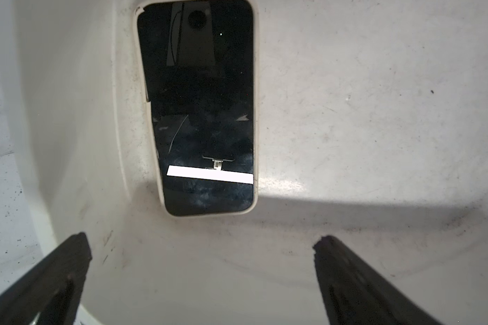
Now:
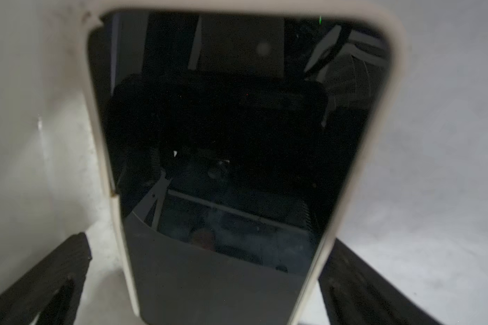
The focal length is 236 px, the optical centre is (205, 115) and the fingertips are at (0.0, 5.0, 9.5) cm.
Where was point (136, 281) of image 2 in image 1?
[160, 171]
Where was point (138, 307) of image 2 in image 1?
[163, 196]
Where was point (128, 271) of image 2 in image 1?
[156, 161]
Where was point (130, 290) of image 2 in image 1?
[158, 180]
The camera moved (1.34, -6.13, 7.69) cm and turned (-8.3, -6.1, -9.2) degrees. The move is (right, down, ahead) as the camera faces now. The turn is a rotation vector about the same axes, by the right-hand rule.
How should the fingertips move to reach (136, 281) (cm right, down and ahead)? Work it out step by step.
In image 1: (160, 171)
Lens distortion: small
With the camera's turn undone = (160, 171) rotated by (8.3, 6.1, 9.2) degrees = (181, 130)
Parallax in y = 130 - 281 = -151 px
Pixels from centre = 130 - 115 = 15 px
Depth = (focal length * move down - pixels from centre * move ahead) / parallax = (236 * (-6.13) - 15 * 7.69) / (-151) = (-1446.68 - 115.35) / (-151) = -1562.03 / (-151) = 10.3 cm
Right of the camera ≈ -3.0 cm
Down from the camera ≈ 6.8 cm
From the fingertips = (right, down, depth) - fingertips = (-3.0, 6.8, 10.3) - (0.0, 5.0, 9.5) = (-3.0, 1.8, 0.8) cm
Would closing now pinch that exact spot? no
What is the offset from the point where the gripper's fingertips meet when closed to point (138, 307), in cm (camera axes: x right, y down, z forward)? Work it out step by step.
In image 1: (163, 196)
Lens distortion: small
With the camera's turn undone = (163, 196) rotated by (8.3, 6.1, 9.2) degrees = (180, 153)
Parallax in y = 153 - 307 = -154 px
Pixels from centre = 153 - 115 = 38 px
Depth = (focal length * move down - pixels from centre * move ahead) / parallax = (236 * (-6.13) - 38 * 7.69) / (-154) = (-1446.68 - 292.22) / (-154) = -1738.9 / (-154) = 11.3 cm
Right of the camera ≈ -3.2 cm
Down from the camera ≈ 8.6 cm
From the fingertips = (right, down, depth) - fingertips = (-3.2, 8.6, 11.3) - (0.0, 5.0, 9.5) = (-3.2, 3.6, 1.8) cm
Would closing now pinch that exact spot? no
